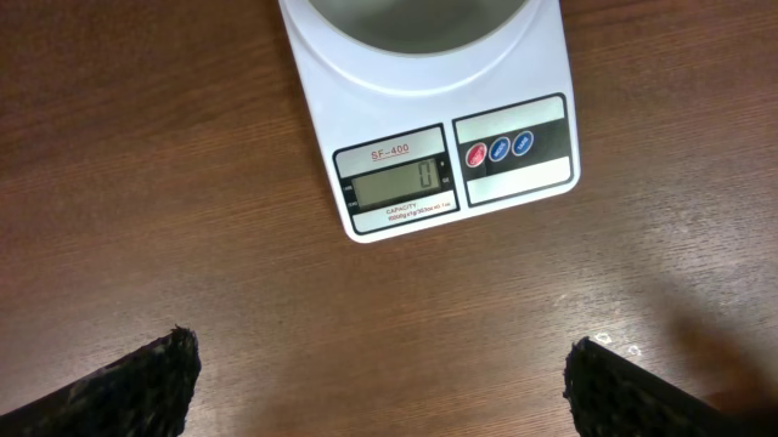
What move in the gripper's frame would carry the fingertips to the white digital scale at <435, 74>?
Right 2.6 centimeters, up 4.8 centimeters, forward 15.9 centimeters

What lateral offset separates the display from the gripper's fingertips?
Right 0.9 centimeters

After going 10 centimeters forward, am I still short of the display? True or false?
True

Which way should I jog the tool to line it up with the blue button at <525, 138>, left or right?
Right

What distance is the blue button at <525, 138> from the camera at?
23.8 centimeters

